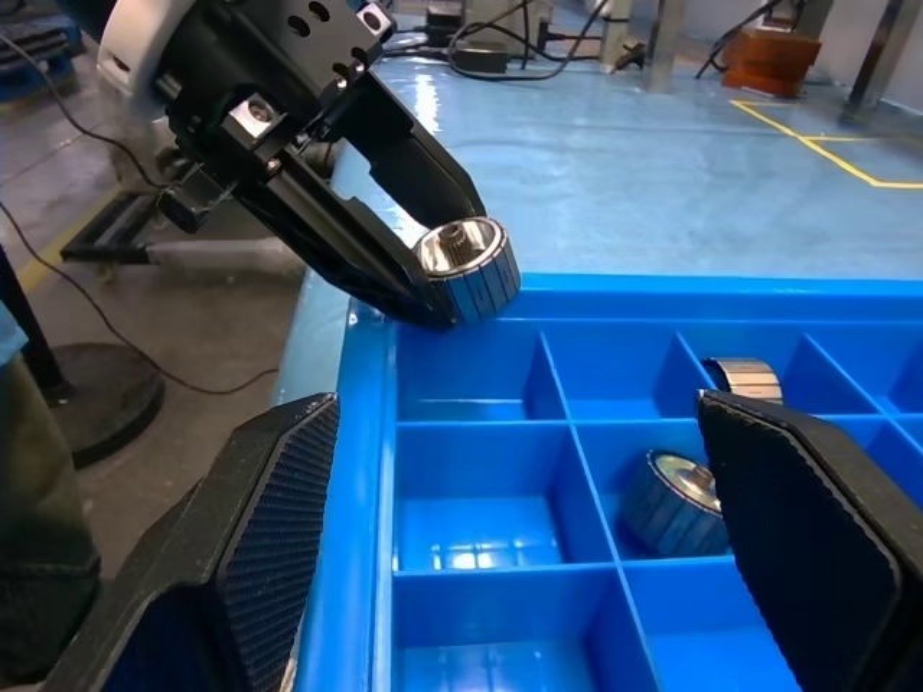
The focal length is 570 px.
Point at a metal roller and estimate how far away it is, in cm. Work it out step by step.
Location: (479, 267)
Endpoints: (450, 223), (498, 310)
Apparent size = √((498 − 450)² + (310 − 223)²) = 99 px
True size ≈ 3.4 cm
Distance from the camera = focal length × true size ÷ apparent size = 570 × 3.4 ÷ 99 = 19.6 cm
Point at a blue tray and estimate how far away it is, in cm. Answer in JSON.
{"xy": [550, 606], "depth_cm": 15.0}
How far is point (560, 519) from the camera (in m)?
0.191
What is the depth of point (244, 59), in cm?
15.4
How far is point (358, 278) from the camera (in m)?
0.174
